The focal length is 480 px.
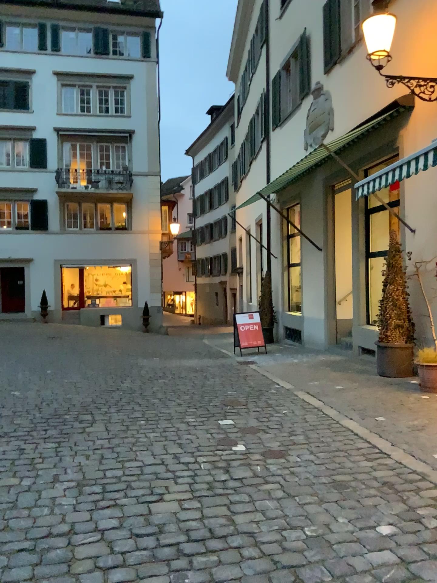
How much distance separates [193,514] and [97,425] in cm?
204

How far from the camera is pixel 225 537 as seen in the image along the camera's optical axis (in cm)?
260

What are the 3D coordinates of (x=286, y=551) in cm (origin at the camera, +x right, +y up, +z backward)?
(35, -135, -246)

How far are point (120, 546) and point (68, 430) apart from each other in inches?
85.2

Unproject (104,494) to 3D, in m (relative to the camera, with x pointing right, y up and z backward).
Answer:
(-0.73, -1.34, -3.11)

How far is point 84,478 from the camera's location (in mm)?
3365

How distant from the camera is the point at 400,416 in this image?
4.84m

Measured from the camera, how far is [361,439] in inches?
166

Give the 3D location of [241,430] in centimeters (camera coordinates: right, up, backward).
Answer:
(22, -138, -457)

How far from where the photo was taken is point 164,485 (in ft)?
10.7

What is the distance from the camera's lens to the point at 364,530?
266cm

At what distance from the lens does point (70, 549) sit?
8.08 ft

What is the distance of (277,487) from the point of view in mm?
3244

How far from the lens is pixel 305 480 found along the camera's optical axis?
336 cm
